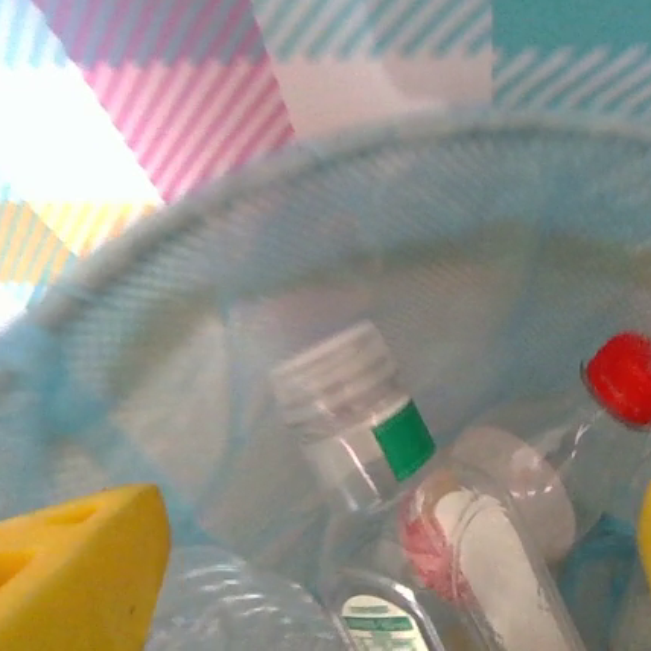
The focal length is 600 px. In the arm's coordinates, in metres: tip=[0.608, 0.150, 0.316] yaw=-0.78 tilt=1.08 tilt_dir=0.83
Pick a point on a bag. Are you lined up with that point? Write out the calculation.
Bag: pixel (523, 256)
Going straight down, the gripper lands at: (433, 606)
Gap right in the picture ≈ 0.034 m
Gap up in the picture ≈ 0.090 m
Picture right, in the arm's axes = (cos(yaw), sin(yaw)) = (cos(-0.78), sin(-0.78)) = (0.711, -0.703)
Picture up, in the arm's axes = (-sin(yaw), cos(yaw)) = (0.703, 0.711)
Move = gap right × picture right + gap up × picture up = 0.034 × (0.711, -0.703) + 0.090 × (0.703, 0.711) = (0.087, 0.040) m
New position = tip + move = (0.608, 0.150) + (0.087, 0.040) = (0.695, 0.190) m
Distance to move = √(0.087² + 0.040²) = 0.096 m
Lined up (within 0.02 m)? 0.096 ≥ 0.02, so no
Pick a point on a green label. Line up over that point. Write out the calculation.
Green label: pixel (405, 440)
Going straight down, the gripper lands at: (433, 606)
Gap right in the picture ≈ -0.005 m
Gap up in the picture ≈ 0.045 m
Picture right, in the arm's axes = (cos(yaw), sin(yaw)) = (cos(-0.78), sin(-0.78)) = (0.711, -0.703)
Picture up, in the arm's axes = (-sin(yaw), cos(yaw)) = (0.703, 0.711)
Move = gap right × picture right + gap up × picture up = -0.005 × (0.711, -0.703) + 0.045 × (0.703, 0.711) = (0.028, 0.036) m
New position = tip + move = (0.608, 0.150) + (0.028, 0.036) = (0.636, 0.186) m
Distance to move = √(0.028² + 0.036²) = 0.046 m
Lined up before moving (within 0.02 m)? 0.046 ≥ 0.02, so no
